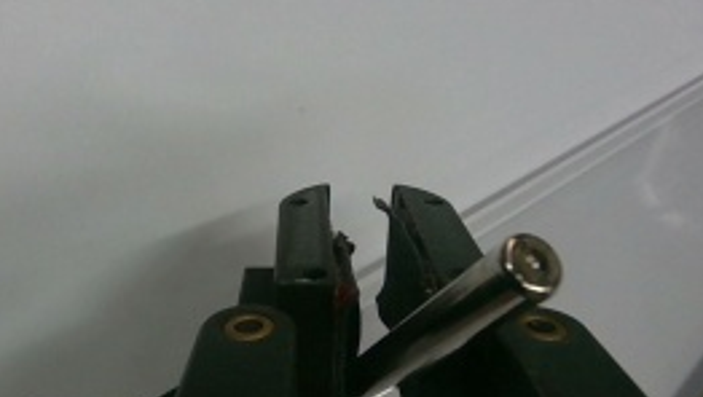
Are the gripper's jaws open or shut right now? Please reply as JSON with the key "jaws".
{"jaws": "open"}

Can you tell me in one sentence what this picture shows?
A dark two-jawed gripper, with a shiny metal rod slanting across its right side, is seen against a plain pale grey-white surface with a clear-looking edge at the right.

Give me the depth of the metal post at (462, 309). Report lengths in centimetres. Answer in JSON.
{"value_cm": 6.5}

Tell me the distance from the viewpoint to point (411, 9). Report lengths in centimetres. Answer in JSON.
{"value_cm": 18.4}

